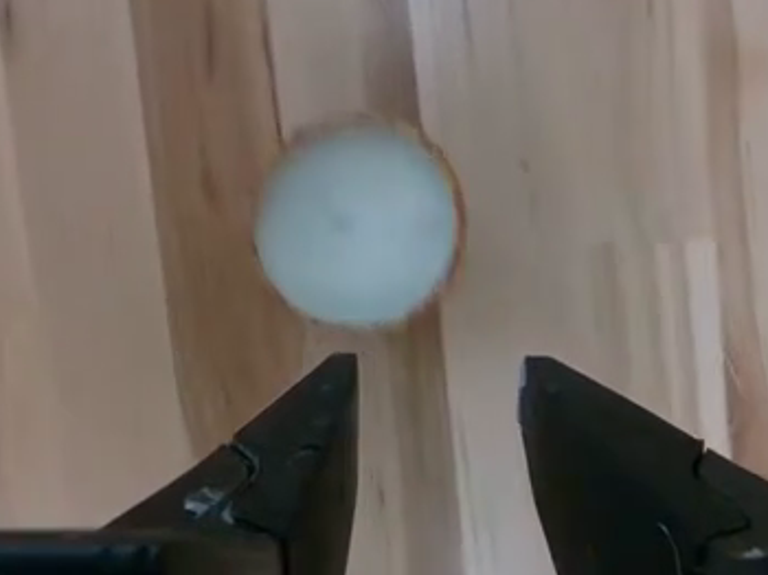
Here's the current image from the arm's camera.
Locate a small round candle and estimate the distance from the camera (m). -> 356,224, 0.194 meters
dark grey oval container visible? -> no
